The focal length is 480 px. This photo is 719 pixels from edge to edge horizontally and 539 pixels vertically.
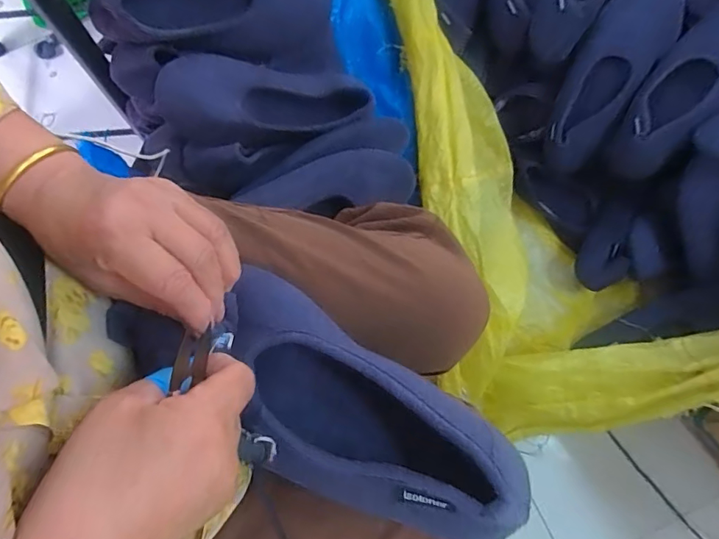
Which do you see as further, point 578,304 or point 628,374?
point 578,304

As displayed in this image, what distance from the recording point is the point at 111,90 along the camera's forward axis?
58.8cm

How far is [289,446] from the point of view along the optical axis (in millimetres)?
277

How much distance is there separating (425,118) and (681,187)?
16.03 inches

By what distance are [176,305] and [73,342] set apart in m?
0.069

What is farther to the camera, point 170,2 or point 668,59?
point 668,59

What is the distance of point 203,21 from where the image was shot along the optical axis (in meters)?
0.497

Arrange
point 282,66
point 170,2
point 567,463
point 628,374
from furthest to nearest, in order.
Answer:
point 567,463
point 628,374
point 282,66
point 170,2

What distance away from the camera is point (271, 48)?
1.791 feet

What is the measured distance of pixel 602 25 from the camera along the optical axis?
71.9 cm

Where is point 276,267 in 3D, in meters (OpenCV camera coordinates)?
(-0.059, -0.002, 0.333)

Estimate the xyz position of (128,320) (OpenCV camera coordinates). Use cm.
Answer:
(-14.7, 3.2, 29.6)

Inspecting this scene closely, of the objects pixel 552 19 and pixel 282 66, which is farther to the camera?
pixel 552 19

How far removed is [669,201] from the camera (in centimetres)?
78.0

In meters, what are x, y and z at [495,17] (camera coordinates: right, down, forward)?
(0.206, -0.388, 0.755)

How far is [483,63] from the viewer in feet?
2.627

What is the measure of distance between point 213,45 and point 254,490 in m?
0.459

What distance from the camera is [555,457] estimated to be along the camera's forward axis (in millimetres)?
820

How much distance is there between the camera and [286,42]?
547 millimetres

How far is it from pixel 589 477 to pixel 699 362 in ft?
0.823

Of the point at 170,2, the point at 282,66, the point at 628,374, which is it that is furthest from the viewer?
the point at 628,374

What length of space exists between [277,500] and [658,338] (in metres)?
0.635

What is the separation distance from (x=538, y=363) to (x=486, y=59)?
0.482 metres
